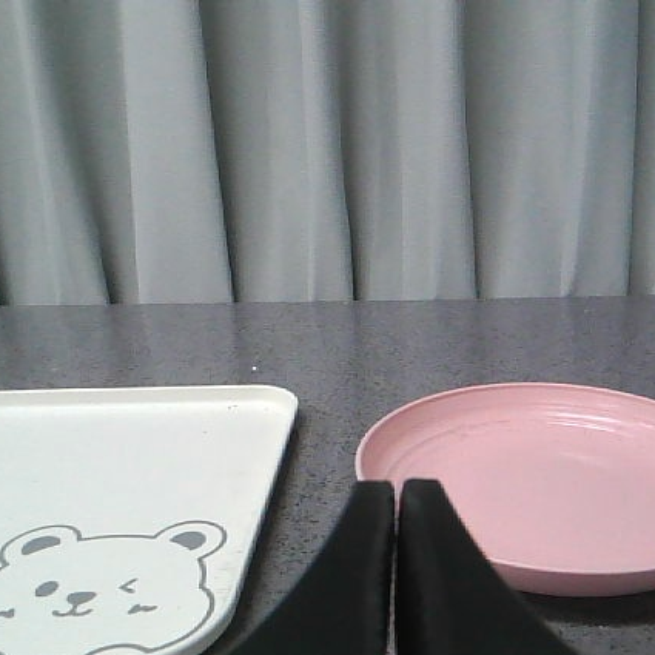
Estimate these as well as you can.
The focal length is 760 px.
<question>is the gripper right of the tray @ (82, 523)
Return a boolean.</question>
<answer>true</answer>
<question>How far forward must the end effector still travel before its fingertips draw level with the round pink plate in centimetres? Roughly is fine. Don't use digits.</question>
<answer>twenty-four centimetres</answer>
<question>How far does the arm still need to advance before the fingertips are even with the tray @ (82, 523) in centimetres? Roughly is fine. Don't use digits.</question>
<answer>twenty-two centimetres</answer>
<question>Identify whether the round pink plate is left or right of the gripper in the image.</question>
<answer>right</answer>
